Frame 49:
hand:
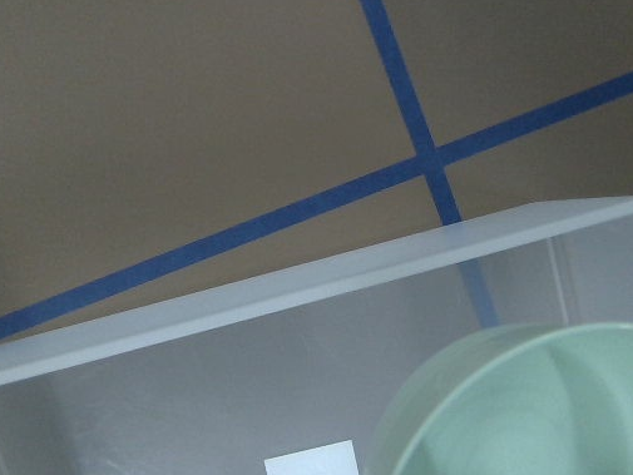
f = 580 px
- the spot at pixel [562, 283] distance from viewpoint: 0.293 m.
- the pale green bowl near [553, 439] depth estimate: 0.212 m.
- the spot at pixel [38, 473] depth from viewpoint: 0.286 m.
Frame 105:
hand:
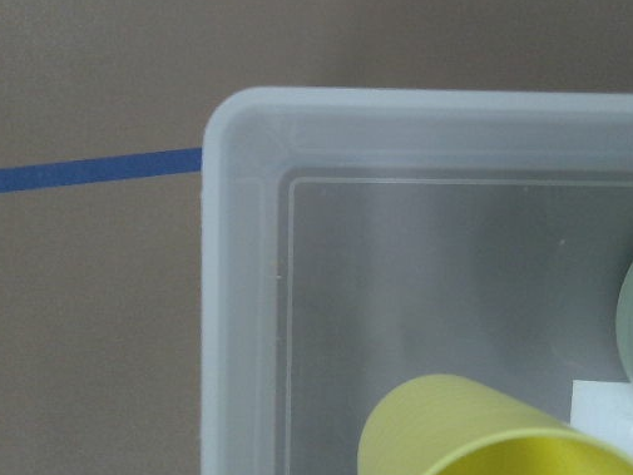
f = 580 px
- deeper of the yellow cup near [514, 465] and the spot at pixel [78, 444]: The spot at pixel [78, 444].
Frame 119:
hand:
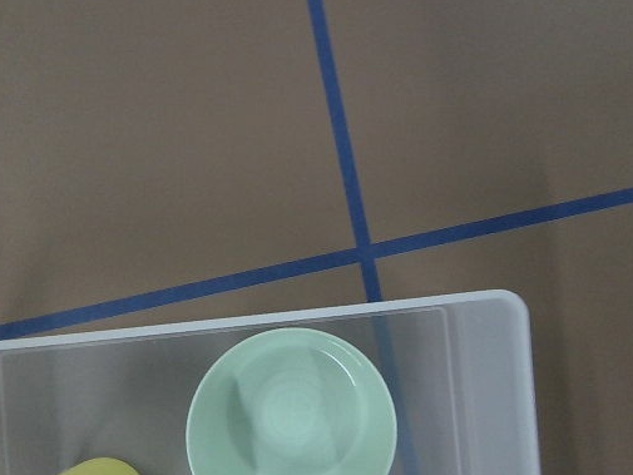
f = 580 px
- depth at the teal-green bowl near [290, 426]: 0.377 m.
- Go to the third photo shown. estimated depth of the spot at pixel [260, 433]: 0.378 m.
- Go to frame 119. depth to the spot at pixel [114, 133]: 0.381 m.
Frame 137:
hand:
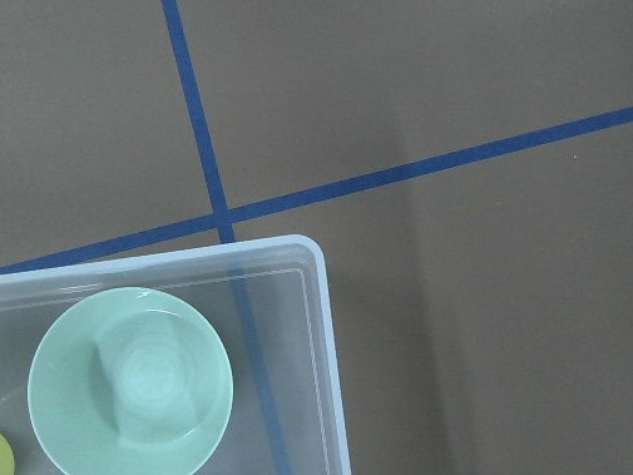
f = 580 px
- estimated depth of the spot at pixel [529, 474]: 0.375 m.
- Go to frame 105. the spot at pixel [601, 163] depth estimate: 0.239 m.
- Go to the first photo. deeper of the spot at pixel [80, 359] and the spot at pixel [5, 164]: The spot at pixel [5, 164].
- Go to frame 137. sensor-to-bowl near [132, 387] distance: 0.386 m.
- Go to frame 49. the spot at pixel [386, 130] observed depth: 0.279 m.
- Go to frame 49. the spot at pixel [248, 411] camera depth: 0.290 m.
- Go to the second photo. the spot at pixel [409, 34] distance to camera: 0.242 m.
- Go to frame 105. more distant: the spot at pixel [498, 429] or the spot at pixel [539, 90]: The spot at pixel [539, 90].
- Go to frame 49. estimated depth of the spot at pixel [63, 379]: 0.282 m.
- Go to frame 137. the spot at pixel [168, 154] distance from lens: 0.393 m.
